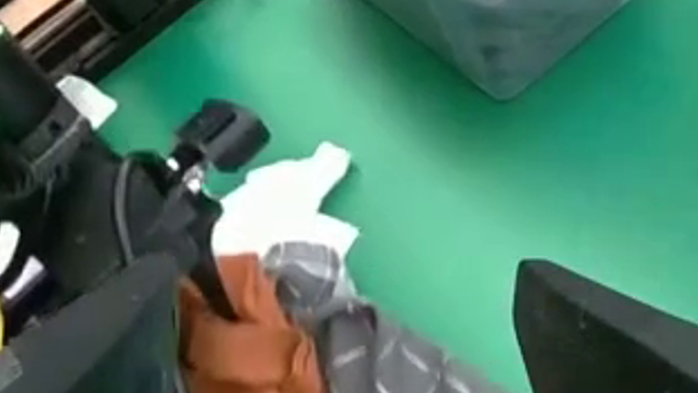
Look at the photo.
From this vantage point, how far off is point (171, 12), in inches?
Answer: 23.0in
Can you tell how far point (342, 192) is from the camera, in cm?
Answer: 46.8cm
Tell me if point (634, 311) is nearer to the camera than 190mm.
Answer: yes
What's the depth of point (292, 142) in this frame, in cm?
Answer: 49.7cm
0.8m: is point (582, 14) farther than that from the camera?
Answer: no
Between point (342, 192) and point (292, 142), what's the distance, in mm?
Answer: 56mm
